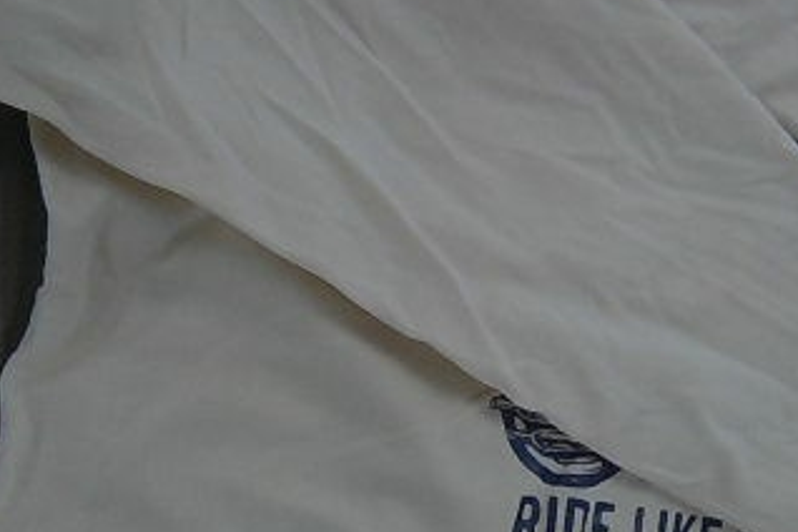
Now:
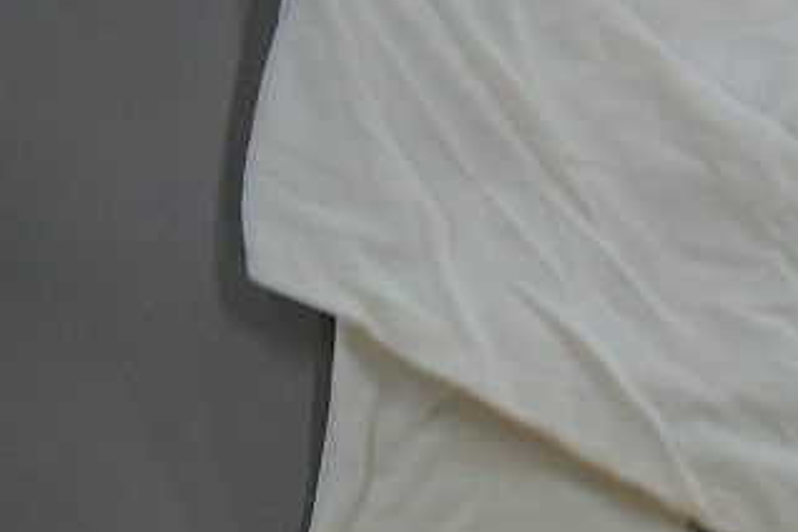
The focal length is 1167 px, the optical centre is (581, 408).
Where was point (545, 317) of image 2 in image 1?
[316, 138]
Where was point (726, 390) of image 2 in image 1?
[538, 245]
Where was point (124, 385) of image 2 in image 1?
out of view
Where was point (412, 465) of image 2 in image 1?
[142, 301]
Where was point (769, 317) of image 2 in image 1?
[589, 167]
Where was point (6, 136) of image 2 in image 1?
out of view
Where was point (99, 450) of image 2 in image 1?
out of view
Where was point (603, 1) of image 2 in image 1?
out of view
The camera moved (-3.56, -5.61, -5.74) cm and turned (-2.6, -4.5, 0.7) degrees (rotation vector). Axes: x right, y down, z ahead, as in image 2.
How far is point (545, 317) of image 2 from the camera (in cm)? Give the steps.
Same point in image 1: (316, 138)
Lens distortion: small
Without the rotation = (316, 138) rotated by (2.6, 4.5, -0.7) degrees = (405, 89)
Parallax in y = 89 − 317 = -228 px
Pixels from centre = 89 − 408 = -319 px
Depth = (focal length × move down − pixels from centre × move ahead) ÷ parallax = (1167 × (-5.61) − (-319) × (-5.74)) ÷ (-228) = (-6546.87 − 1831.06) ÷ (-228) = -8377.93 ÷ (-228) = 36.7 cm
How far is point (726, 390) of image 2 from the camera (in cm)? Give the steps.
Same point in image 1: (538, 245)
Lens distortion: small
Without the rotation = (538, 245) rotated by (2.6, 4.5, -0.7) degrees = (627, 191)
Parallax in y = 191 − 390 = -199 px
Pixels from centre = 191 − 408 = -217 px
Depth = (focal length × move down − pixels from centre × move ahead) ÷ parallax = (1167 × (-5.61) − (-217) × (-5.74)) ÷ (-199) = (-6546.87 − 1245.58) ÷ (-199) = -7792.45 ÷ (-199) = 39.2 cm
